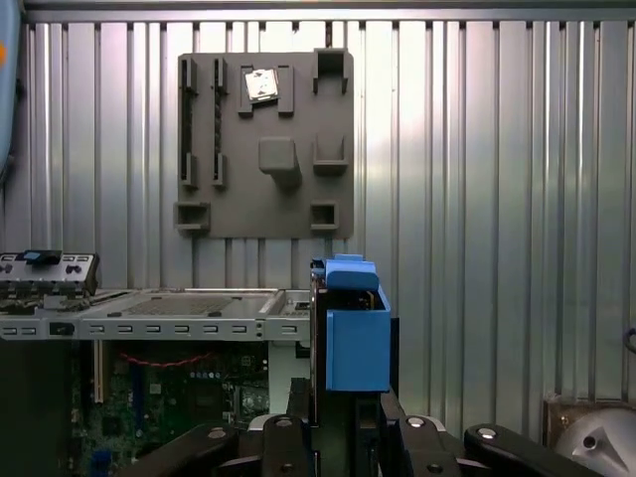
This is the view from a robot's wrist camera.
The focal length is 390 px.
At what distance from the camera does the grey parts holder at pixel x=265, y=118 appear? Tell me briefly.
Roughly 18.0 inches from the viewpoint.
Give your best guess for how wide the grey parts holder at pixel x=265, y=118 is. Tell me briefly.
Just about 7.8 inches.
